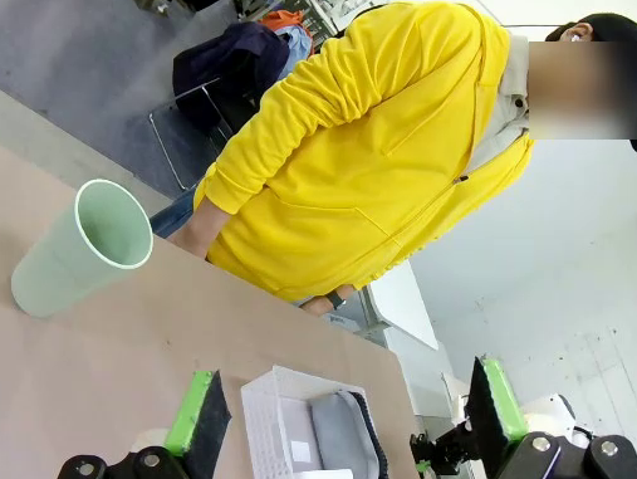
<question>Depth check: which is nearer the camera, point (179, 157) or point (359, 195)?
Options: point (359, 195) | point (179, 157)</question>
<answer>point (359, 195)</answer>
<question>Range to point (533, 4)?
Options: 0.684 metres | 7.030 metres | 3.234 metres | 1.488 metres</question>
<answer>3.234 metres</answer>
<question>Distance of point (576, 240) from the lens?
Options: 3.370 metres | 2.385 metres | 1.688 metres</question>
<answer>3.370 metres</answer>
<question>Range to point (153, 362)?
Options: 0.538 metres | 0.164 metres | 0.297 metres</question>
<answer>0.538 metres</answer>
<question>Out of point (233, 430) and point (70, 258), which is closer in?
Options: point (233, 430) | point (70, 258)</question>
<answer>point (70, 258)</answer>
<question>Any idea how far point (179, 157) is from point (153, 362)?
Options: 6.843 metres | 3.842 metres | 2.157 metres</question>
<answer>2.157 metres</answer>
